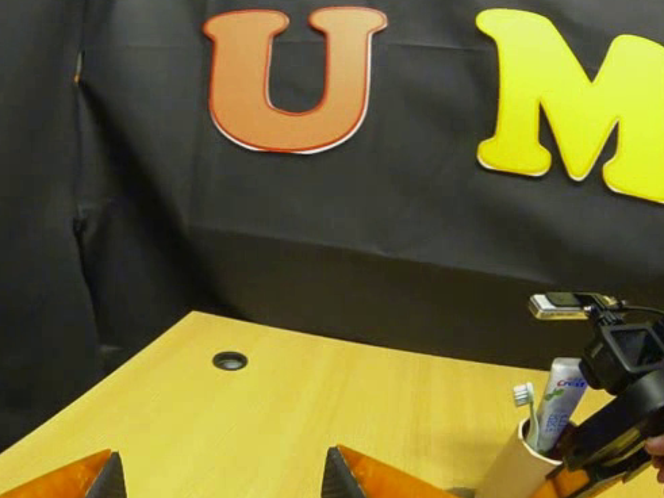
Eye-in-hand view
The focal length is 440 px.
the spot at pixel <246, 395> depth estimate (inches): 17.9
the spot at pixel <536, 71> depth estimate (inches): 21.1
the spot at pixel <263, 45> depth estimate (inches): 23.7
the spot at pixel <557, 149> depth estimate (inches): 22.0
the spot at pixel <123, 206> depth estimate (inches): 24.6
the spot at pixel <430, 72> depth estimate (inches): 22.8
